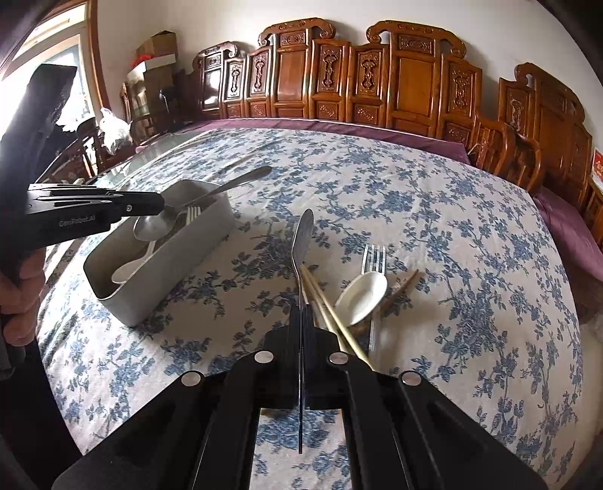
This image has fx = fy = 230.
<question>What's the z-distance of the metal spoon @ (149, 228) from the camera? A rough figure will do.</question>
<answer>About 18 centimetres.</answer>
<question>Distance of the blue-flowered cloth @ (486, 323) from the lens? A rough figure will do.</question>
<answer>Close to 18 centimetres.</answer>
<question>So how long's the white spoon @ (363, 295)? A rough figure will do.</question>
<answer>That's around 6 centimetres.</answer>
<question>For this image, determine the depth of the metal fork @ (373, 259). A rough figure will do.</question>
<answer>Estimated at 25 centimetres.</answer>
